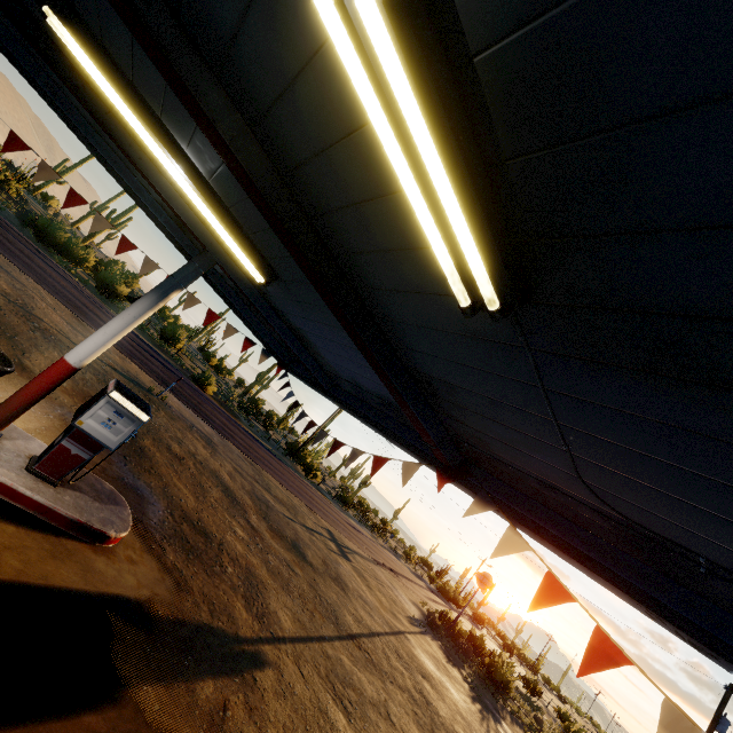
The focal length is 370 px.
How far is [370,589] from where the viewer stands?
16875mm

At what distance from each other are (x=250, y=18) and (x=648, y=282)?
2102 mm

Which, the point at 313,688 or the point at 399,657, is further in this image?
the point at 399,657

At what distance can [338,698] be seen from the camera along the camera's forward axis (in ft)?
23.9

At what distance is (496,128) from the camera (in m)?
1.27

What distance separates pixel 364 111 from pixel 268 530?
41.9ft

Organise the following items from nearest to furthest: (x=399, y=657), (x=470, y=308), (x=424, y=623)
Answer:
(x=470, y=308), (x=399, y=657), (x=424, y=623)

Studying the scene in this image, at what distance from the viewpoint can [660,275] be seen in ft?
4.01

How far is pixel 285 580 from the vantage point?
1002cm

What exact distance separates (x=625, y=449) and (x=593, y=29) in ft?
6.33

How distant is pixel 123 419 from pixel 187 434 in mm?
8102

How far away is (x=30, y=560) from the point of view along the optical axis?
4219mm

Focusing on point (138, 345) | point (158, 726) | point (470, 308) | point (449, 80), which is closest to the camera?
point (449, 80)

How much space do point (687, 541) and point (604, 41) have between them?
8.80 feet

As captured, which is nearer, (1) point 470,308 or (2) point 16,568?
(1) point 470,308

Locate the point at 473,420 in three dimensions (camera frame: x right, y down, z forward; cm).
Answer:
(99, 50, 338)

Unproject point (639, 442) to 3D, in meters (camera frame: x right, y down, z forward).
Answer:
(1.42, 0.40, 1.91)

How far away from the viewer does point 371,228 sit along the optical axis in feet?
7.51

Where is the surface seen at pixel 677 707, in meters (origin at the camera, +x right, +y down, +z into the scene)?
(1.92, 2.11, 2.27)

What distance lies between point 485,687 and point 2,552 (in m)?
24.3

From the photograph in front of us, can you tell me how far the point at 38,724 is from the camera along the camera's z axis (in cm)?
303

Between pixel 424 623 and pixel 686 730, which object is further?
pixel 424 623

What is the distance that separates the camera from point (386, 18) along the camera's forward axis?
114 centimetres
